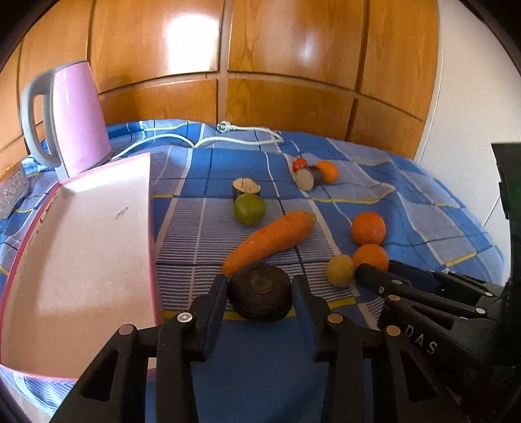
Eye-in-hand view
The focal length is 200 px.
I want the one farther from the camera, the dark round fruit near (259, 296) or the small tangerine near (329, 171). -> the small tangerine
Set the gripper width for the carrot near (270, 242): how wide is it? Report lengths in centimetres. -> 2.5 cm
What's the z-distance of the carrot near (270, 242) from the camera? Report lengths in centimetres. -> 16.6 cm
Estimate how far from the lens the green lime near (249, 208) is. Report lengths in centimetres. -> 19.5 cm
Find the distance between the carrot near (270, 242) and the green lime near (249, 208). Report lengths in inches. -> 1.8 in
